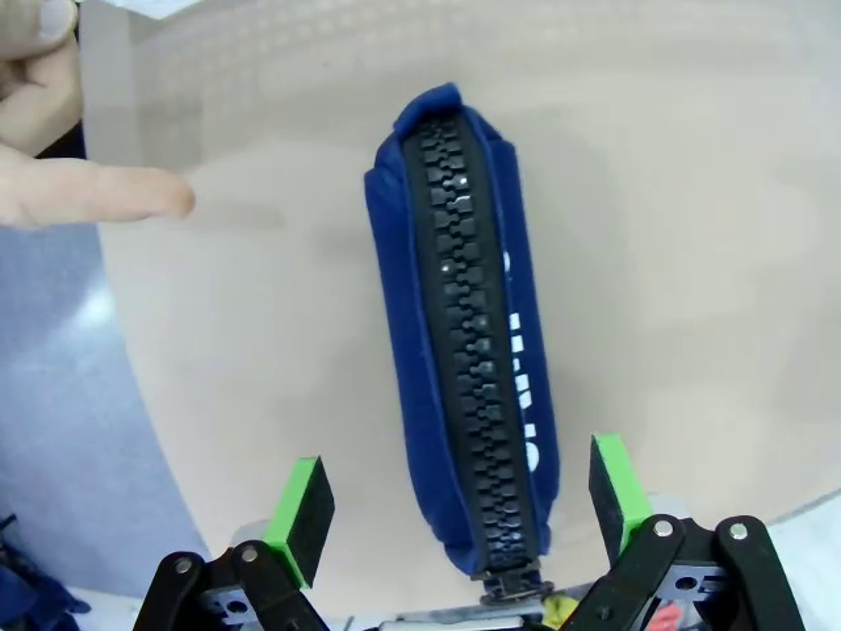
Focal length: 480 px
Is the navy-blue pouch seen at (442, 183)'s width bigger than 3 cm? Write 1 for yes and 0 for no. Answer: 1
